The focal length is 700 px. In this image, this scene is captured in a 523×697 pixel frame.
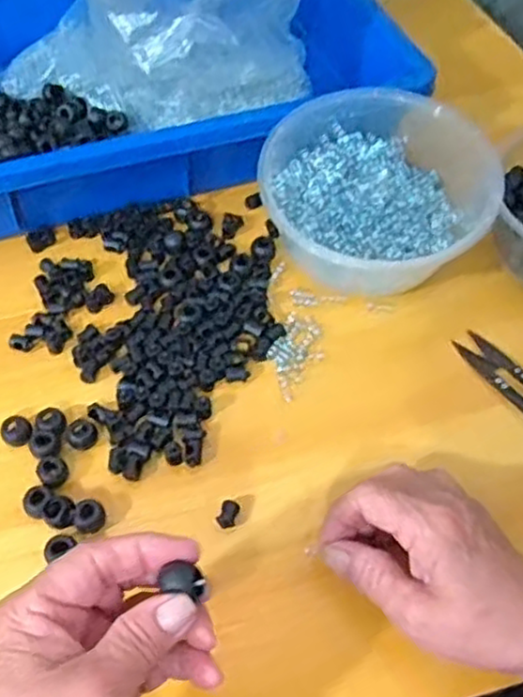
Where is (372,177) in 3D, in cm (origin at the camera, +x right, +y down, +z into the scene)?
(7.0, -10.9, 48.6)

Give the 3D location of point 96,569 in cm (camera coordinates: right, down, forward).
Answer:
(-6.2, 8.3, 25.2)

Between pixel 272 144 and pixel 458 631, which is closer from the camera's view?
pixel 458 631

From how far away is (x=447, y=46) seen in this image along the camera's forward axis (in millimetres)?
684

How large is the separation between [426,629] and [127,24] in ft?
1.37

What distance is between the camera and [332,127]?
498mm

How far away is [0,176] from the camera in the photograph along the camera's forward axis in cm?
45.5

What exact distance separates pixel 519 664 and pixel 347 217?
0.29 m

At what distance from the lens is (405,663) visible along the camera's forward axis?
331 mm

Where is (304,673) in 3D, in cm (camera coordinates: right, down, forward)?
(2.1, 15.8, 33.0)

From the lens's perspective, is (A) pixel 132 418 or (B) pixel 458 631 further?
(A) pixel 132 418

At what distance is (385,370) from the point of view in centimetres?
43.8

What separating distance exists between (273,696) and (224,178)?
38.9 cm

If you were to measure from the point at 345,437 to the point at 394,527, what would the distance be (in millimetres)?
89

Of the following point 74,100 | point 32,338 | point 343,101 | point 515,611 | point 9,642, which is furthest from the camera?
point 74,100

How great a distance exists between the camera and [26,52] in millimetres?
589

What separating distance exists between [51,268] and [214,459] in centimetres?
18.2

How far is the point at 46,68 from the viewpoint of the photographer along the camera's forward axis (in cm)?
56.6

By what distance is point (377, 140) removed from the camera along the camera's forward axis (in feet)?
1.62

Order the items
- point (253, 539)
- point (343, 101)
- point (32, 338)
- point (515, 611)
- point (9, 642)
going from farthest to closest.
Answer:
point (343, 101), point (32, 338), point (253, 539), point (515, 611), point (9, 642)

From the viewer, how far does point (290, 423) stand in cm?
40.9

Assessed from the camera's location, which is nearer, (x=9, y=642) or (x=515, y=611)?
(x=9, y=642)

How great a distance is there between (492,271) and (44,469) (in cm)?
31.8
